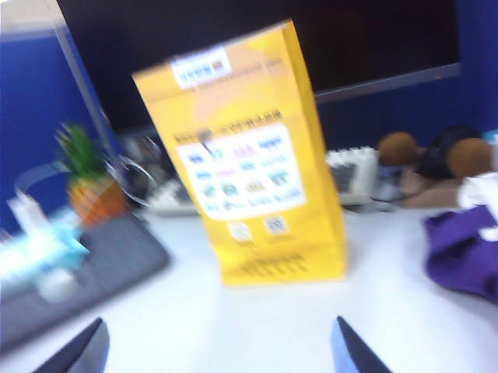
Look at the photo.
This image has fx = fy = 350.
How far is the bag @ <230, 105> beyond where the jaws currently end, along the gripper axis? No need to be exact.
roughly 25 cm
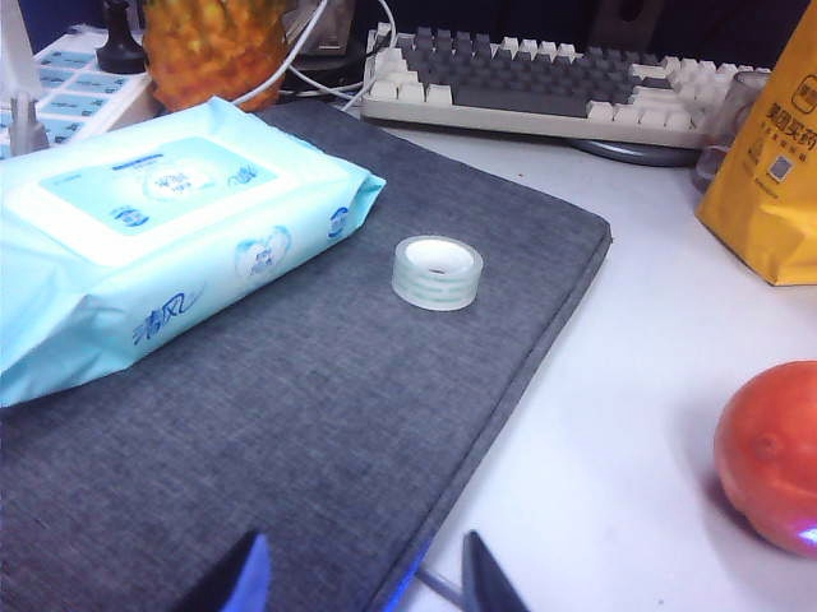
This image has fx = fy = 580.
How far is the bag @ <758, 207> beyond where the jaws currently end, along the gripper axis? No need to be exact.
roughly 31 cm
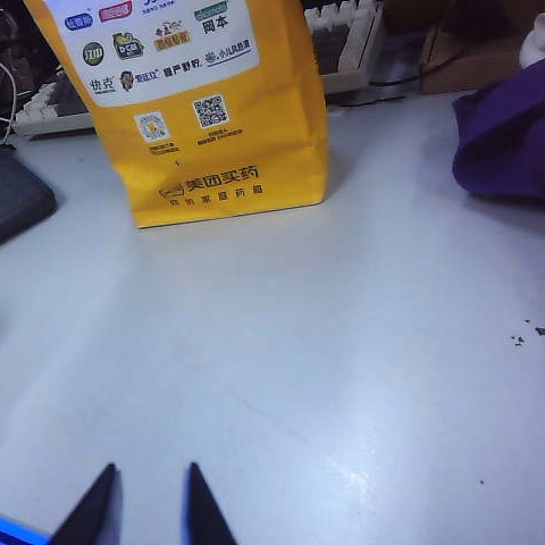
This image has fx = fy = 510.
How far is the bag @ <200, 91> beyond where the jaws currently end, along the gripper axis? No need to be exact.
roughly 27 cm
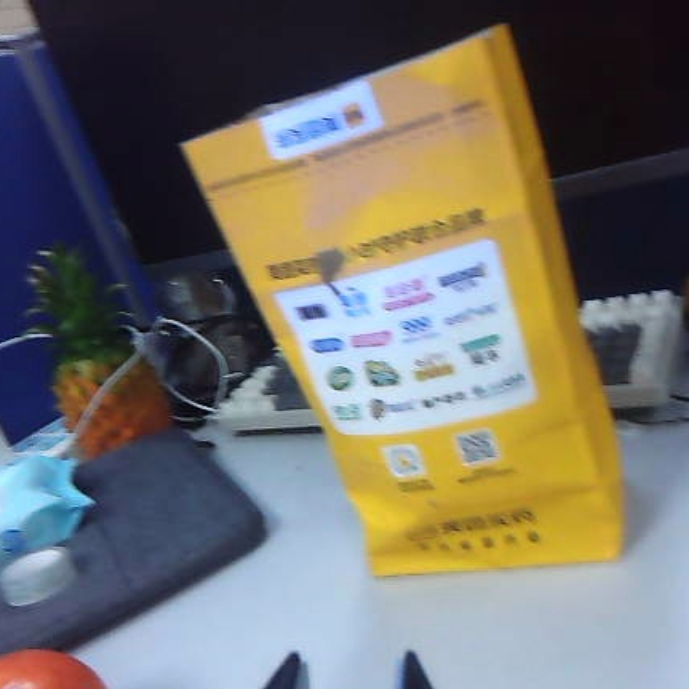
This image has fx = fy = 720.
How far is the bag @ <384, 208> beyond where the jaws currently end, along the gripper axis? No need to be exact.
roughly 26 cm
